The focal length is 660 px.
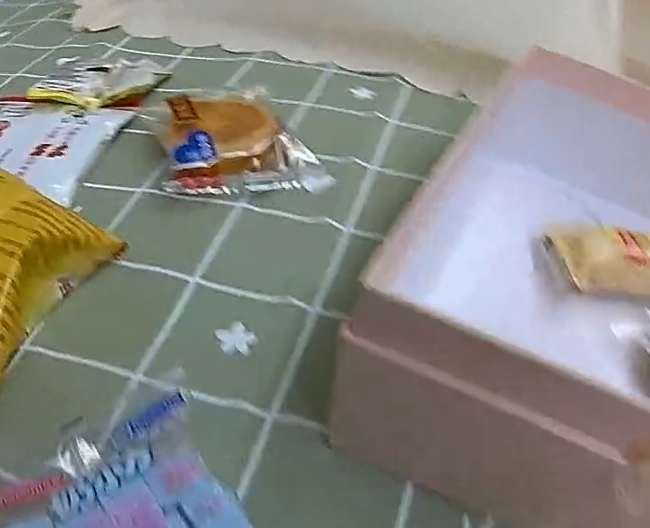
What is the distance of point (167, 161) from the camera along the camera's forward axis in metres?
0.314

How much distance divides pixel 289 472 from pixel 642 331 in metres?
0.152

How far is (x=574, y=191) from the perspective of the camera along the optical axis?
0.314 meters

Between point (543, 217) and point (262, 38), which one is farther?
point (262, 38)

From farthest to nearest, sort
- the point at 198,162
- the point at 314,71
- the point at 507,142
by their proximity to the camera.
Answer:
the point at 314,71 > the point at 507,142 > the point at 198,162

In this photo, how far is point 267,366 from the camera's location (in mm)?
222

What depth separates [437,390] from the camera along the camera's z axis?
15.9cm

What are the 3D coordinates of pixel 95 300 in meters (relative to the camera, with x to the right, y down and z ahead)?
(-0.086, 0.012, 0.242)

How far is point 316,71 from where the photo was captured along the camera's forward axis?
39.5 cm

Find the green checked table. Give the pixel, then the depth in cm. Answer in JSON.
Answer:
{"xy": [194, 302], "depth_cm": 24.3}

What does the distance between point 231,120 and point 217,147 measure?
0.023 meters

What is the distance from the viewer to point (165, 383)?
21.4 cm

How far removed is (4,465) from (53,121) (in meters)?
0.192

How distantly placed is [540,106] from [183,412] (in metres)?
0.212

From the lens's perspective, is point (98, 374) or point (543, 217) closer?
point (98, 374)

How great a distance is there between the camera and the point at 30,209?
23.7 centimetres

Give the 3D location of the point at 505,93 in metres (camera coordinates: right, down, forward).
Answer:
(0.071, -0.070, 0.254)

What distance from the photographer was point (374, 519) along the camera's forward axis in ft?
0.596
